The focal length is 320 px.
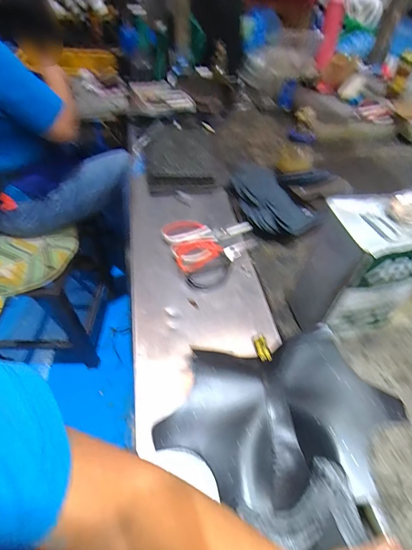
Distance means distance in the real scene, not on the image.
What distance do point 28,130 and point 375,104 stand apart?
3.547 feet

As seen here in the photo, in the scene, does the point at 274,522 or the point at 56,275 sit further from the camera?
the point at 56,275

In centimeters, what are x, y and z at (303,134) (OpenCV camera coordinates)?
(24.5, -35.3, 79.5)

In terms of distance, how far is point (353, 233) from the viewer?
39.7 cm

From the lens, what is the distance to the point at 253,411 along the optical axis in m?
0.44

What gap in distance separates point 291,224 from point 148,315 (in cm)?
37.0

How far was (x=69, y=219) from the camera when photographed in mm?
1011

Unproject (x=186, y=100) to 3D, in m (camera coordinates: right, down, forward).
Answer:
(-0.067, -0.601, 1.094)

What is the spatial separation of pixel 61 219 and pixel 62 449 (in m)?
0.92

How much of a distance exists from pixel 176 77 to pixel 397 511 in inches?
52.53

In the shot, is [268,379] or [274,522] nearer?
[274,522]

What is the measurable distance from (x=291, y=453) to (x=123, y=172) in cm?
85.4

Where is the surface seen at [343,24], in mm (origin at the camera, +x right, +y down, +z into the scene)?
(570, -1042, 1316)

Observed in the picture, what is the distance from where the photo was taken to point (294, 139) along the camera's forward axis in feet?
2.64

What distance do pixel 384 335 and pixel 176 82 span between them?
3.733ft

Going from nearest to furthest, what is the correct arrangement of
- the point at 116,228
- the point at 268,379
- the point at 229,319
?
the point at 268,379, the point at 229,319, the point at 116,228

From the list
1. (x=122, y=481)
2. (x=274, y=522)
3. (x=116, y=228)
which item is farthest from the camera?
(x=116, y=228)

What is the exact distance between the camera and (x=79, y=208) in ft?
3.23

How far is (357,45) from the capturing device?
4.346ft

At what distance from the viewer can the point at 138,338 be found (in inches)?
20.61

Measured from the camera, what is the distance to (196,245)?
0.66 meters

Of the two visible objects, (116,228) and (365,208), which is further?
(116,228)

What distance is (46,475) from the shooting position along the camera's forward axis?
0.582 ft
